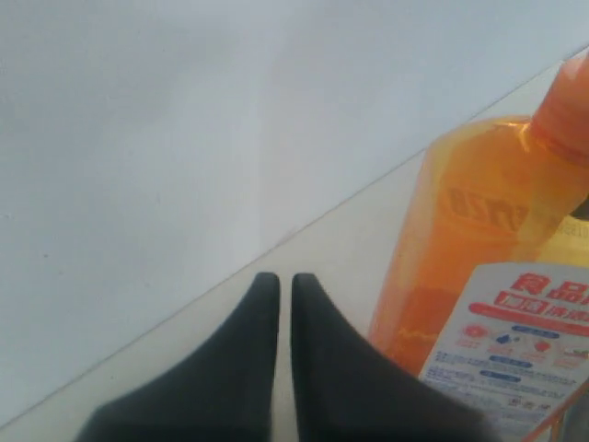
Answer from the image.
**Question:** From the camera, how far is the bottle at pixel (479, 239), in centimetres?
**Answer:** It's 15.5 centimetres away.

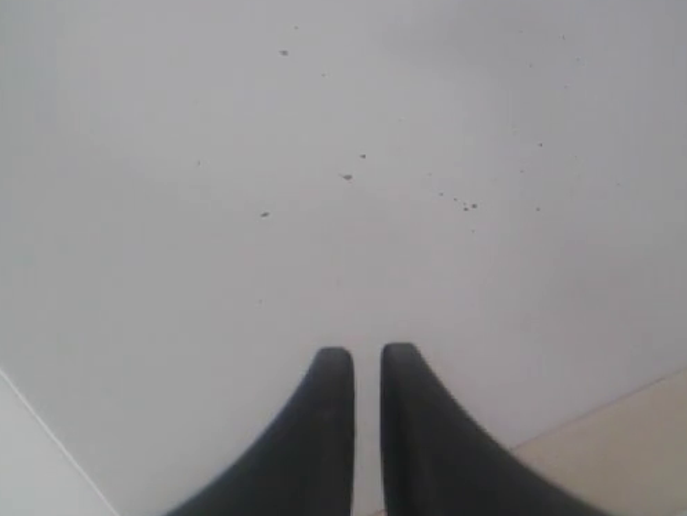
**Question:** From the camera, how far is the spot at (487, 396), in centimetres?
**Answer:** It's 78.4 centimetres away.

